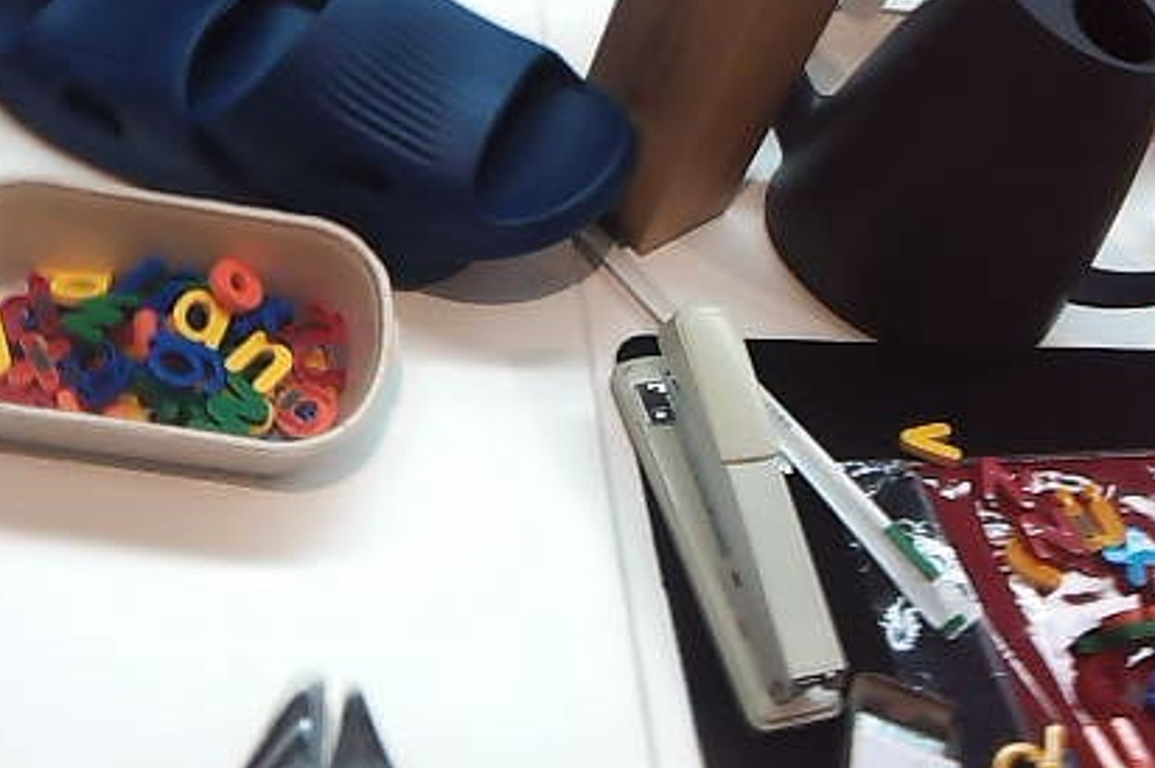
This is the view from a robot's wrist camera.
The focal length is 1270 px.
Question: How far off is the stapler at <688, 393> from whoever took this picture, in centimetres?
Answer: 51.0 cm

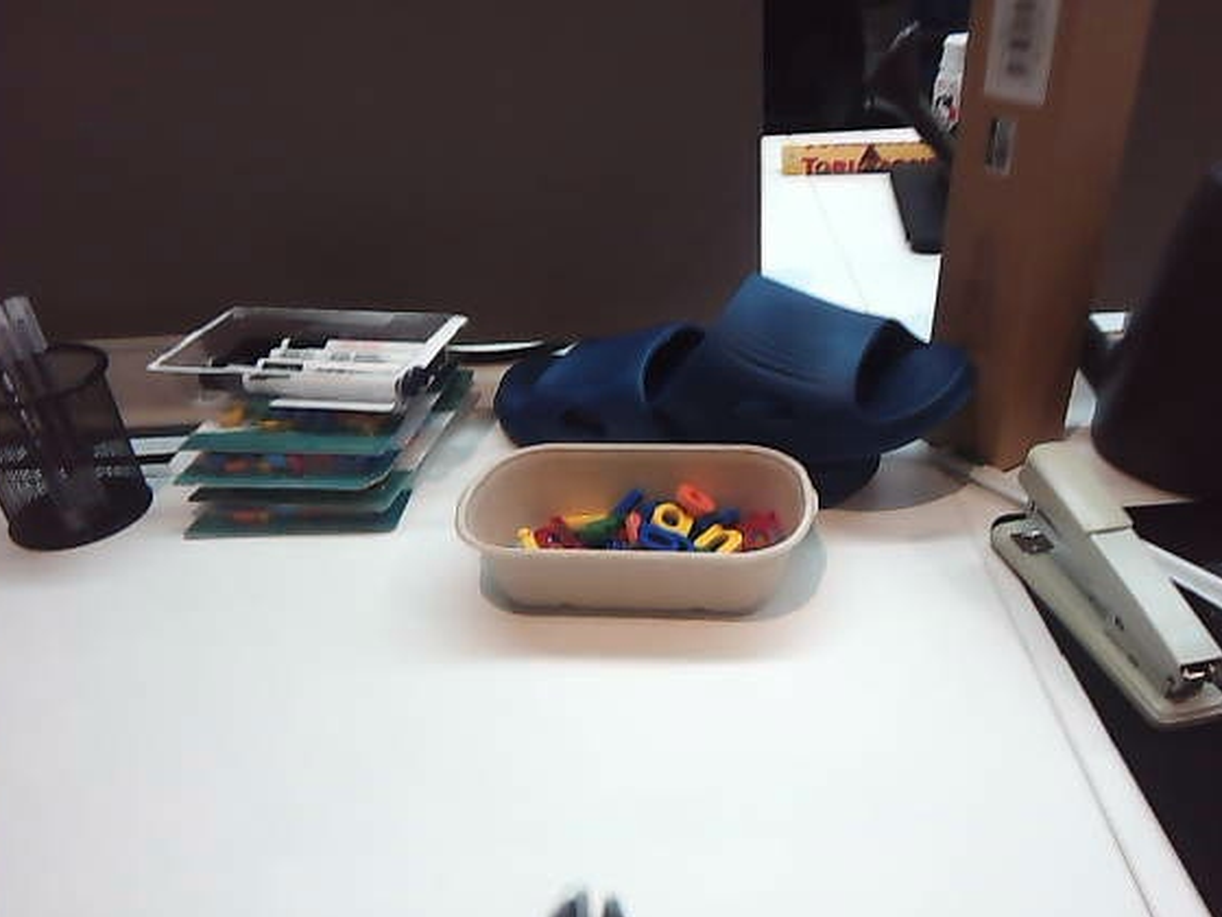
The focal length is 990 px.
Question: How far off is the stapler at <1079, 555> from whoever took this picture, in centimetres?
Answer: 49.7 cm

